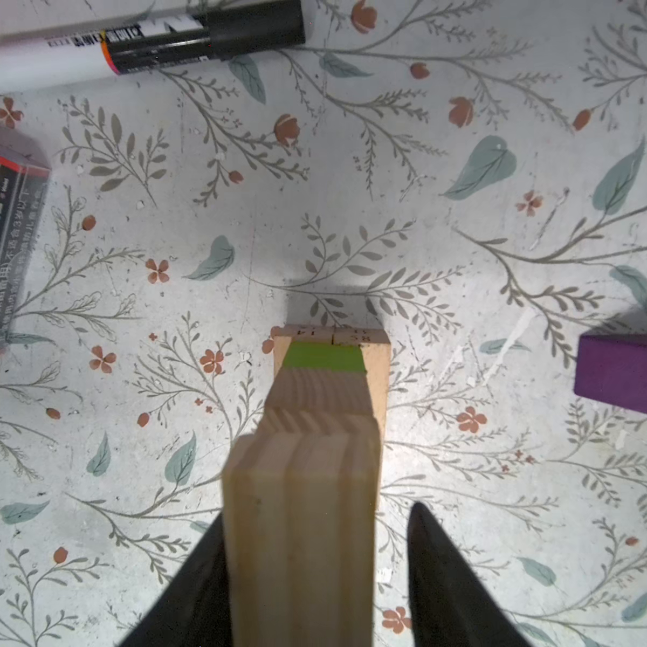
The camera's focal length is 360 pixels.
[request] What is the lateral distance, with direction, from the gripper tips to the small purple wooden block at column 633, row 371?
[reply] Right 14.0 cm
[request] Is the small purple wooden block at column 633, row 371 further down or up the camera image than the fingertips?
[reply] Up
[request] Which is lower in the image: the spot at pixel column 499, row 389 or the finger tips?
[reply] The finger tips
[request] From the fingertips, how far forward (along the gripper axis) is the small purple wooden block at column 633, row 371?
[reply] ~7.2 cm
